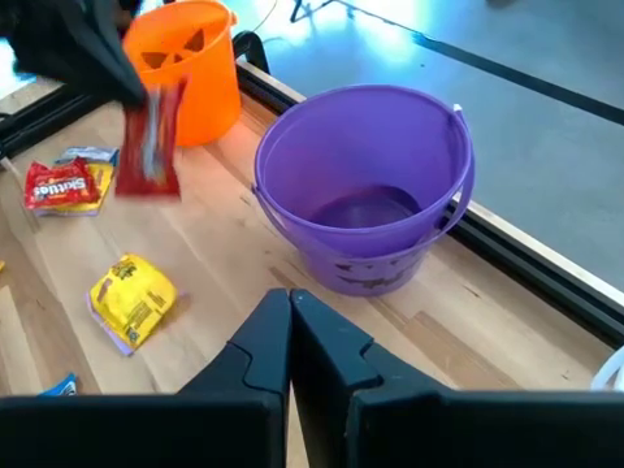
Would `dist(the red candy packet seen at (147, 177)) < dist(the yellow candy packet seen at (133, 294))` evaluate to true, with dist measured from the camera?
yes
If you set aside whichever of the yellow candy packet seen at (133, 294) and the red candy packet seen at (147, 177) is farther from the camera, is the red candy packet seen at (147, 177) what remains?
yes
